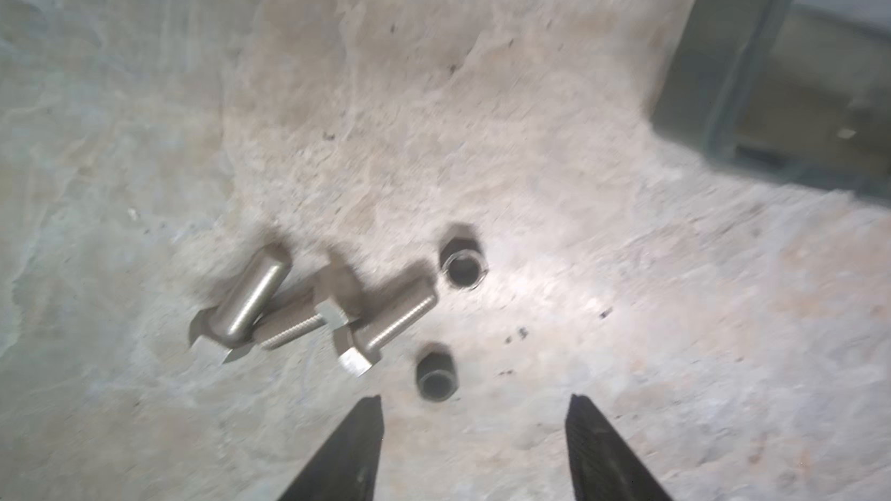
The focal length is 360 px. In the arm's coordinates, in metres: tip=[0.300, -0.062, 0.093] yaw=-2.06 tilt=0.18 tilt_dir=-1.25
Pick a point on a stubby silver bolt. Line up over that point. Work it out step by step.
Stubby silver bolt: pixel (358, 341)
Where the gripper would land: (450, 268)
Gap right in the image: about -0.043 m
Gap up in the image: about -0.030 m
Image right, in the arm's axes = (cos(yaw), sin(yaw)) = (cos(-2.06), sin(-2.06)) = (-0.470, -0.883)
Image up, in the arm's axes = (-sin(yaw), cos(yaw)) = (0.883, -0.470)
Move = gap right * image right + gap up * image up = -0.043 * (-0.470, -0.883) + (-0.030) * (0.883, -0.470) = (-0.006, 0.052) m
New position = tip + move = (0.300, -0.062) + (-0.006, 0.052) = (0.294, -0.010) m
Length of the move = sqrt((-0.006)^2 + 0.052^2) = 0.052 m
Already lined up (within 0.02 m)? 0.052 >= 0.02, so no
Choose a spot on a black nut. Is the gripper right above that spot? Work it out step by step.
Black nut: pixel (437, 372)
Where the gripper would land: (450, 268)
Gap right in the image: about -0.008 m
Gap up in the image: about -0.056 m
Image right, in the arm's axes = (cos(yaw), sin(yaw)) = (cos(-2.06), sin(-2.06)) = (-0.470, -0.883)
Image up, in the arm's axes = (-sin(yaw), cos(yaw)) = (0.883, -0.470)
Move = gap right * image right + gap up * image up = -0.008 * (-0.470, -0.883) + (-0.056) * (0.883, -0.470) = (-0.046, 0.033) m
New position = tip + move = (0.300, -0.062) + (-0.046, 0.033) = (0.254, -0.029) m
Length of the move = sqrt((-0.046)^2 + 0.033^2) = 0.057 m
Lined up (within 0.02 m)? 0.057 >= 0.02, so no
